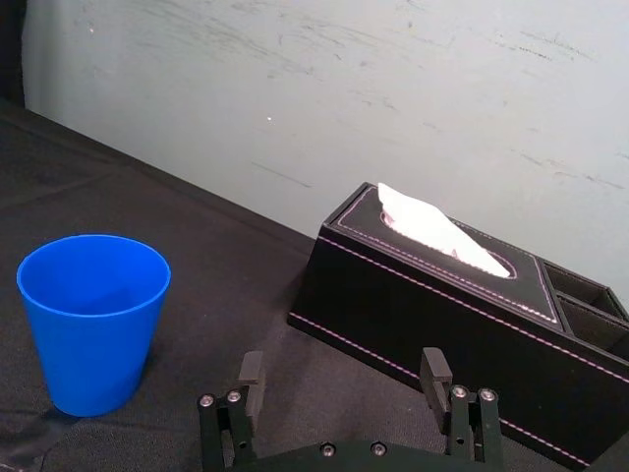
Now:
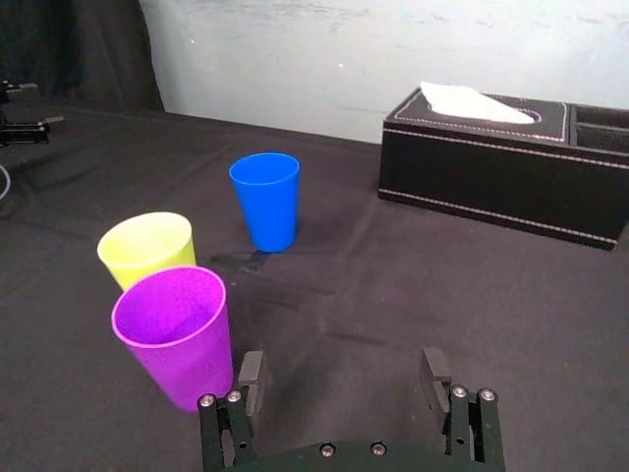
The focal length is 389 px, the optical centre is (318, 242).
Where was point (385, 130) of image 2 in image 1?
[321, 238]
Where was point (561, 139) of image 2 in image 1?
[553, 319]
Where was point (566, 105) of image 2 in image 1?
[535, 258]
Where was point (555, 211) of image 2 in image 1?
[523, 409]
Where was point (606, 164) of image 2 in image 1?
[607, 372]
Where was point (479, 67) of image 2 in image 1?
[418, 169]
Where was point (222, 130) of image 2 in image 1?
[88, 154]
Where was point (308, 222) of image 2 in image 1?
[168, 353]
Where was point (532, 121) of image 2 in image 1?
[507, 276]
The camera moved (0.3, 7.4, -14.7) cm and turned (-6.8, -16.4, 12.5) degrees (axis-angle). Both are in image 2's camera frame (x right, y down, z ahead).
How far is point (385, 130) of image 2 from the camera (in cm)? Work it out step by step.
Same point in image 1: (321, 238)
Lens distortion: small
Without the rotation = (321, 238) rotated by (6.8, 16.4, -12.5) degrees = (429, 177)
Parallax in y = 177 - 130 = 47 px
Pixels from centre = 177 - 242 = -65 px
Depth = (focal length * move down - pixels from centre * move ahead) / parallax = (389 * 7.4 - (-65) * (-14.7)) / 47 = (2878.6 - 955.5) / 47 = 1923.1 / 47 = 40.9 cm
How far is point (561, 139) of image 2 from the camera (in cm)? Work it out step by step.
Same point in image 1: (553, 319)
Lens distortion: small
Without the rotation = (553, 319) rotated by (6.8, 16.4, -12.5) degrees = (749, 206)
Parallax in x = 749 - 561 = 188 px
Pixels from centre = 749 - 318 = 431 px
Depth = (focal length * move right - pixels from centre * move ahead) / parallax = (389 * 0.3 - 431 * (-14.7)) / 188 = (116.7 - (-6335.7)) / 188 = 6452.4 / 188 = 34.3 cm
